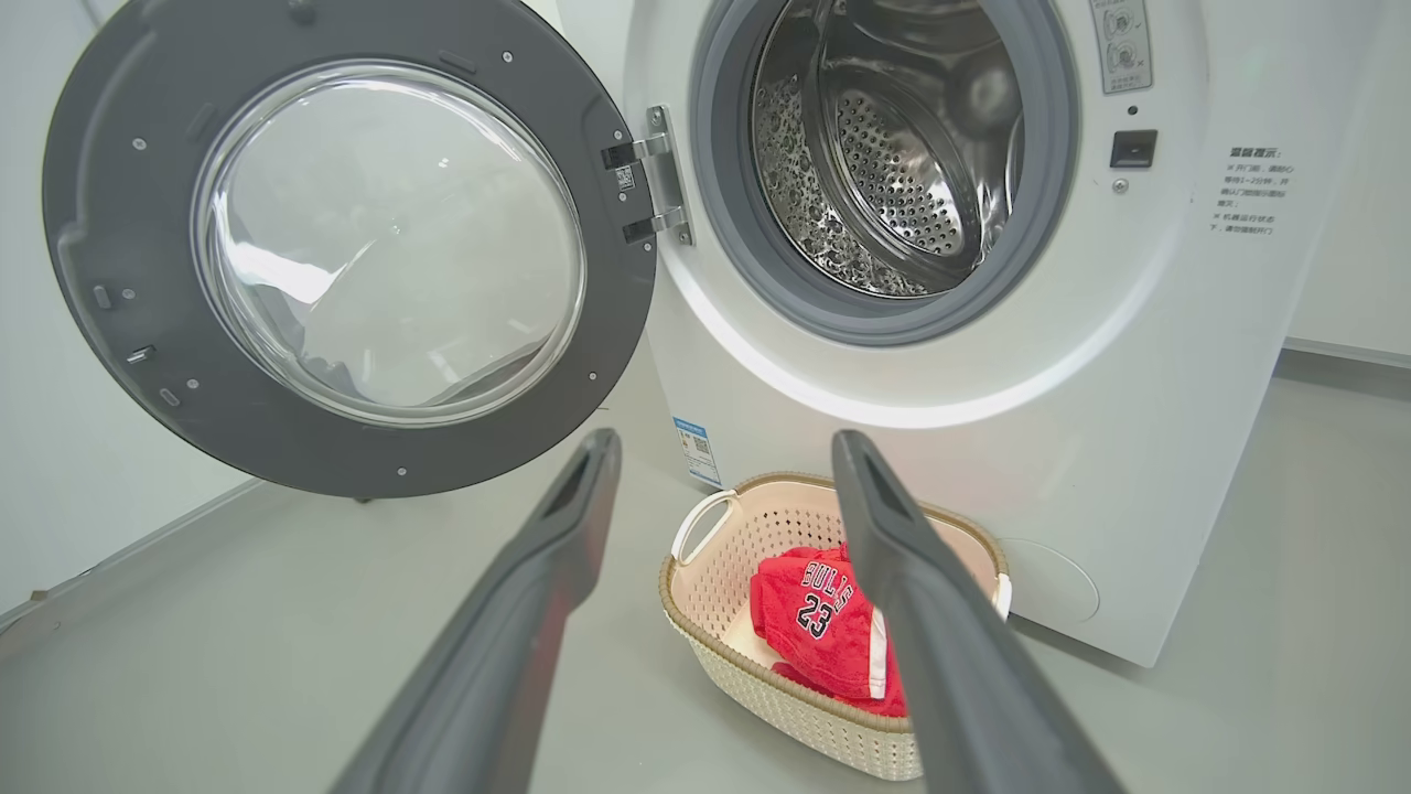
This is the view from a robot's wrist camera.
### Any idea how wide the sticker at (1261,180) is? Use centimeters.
2.8 centimeters

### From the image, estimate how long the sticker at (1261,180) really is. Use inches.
1.6 inches

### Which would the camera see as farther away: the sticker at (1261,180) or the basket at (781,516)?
the basket

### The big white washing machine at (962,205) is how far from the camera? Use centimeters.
65.7 centimeters

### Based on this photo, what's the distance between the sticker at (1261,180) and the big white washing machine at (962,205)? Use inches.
17.0 inches

